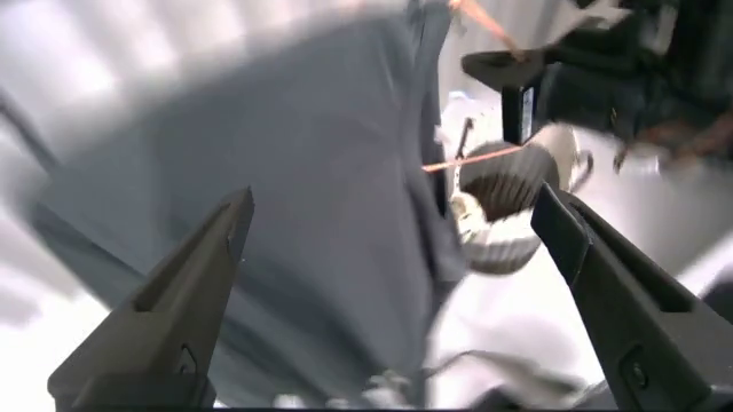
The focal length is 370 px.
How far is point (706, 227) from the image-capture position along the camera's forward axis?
137.8cm

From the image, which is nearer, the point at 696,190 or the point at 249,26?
the point at 249,26

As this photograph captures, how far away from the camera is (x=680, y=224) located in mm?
1385

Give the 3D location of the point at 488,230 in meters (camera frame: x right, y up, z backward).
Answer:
(0.325, -0.059, -0.968)

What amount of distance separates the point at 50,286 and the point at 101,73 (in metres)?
0.85

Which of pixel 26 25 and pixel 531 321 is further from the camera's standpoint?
pixel 531 321

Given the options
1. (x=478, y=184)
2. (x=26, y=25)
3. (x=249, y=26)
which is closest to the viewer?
(x=26, y=25)

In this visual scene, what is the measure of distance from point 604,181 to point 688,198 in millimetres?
314

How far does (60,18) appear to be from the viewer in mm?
910

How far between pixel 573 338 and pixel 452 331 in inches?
14.63

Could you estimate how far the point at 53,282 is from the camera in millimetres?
1358

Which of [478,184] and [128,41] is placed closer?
[128,41]

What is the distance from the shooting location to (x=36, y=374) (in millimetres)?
1293

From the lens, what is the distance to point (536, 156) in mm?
1287

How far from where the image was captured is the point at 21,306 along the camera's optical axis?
132.8 centimetres

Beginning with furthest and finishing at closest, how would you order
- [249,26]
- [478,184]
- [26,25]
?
[478,184]
[249,26]
[26,25]

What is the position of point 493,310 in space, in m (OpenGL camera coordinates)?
(0.437, -0.347, -1.253)

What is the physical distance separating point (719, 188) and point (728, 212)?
10.0 centimetres

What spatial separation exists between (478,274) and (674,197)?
0.88 metres

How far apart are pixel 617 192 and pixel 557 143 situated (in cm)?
52.6

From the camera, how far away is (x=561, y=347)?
1158 millimetres

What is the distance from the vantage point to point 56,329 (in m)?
1.39

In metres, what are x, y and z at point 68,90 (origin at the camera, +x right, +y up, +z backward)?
(-0.821, 0.326, -1.027)
